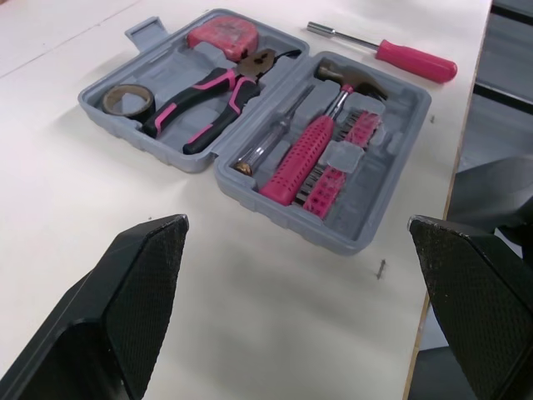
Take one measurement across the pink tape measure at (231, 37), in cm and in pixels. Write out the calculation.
Real size: about 6.4 cm
Edge pixels: (196, 27), (257, 46)
Size in pixels = sqrt((257 - 196)^2 + (46 - 27)^2) = 64 px
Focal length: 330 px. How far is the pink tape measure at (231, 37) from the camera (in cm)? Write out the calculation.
Distance = focal length * real size / size in pixels = 330 * 6.4 / 64 = 33.0 cm
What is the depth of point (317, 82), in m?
0.31
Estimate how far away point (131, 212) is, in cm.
21.6
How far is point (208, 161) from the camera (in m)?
0.24
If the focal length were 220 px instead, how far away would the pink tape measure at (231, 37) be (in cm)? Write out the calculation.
Distance = focal length * real size / size in pixels = 220 * 6.4 / 64 = 22.0 cm
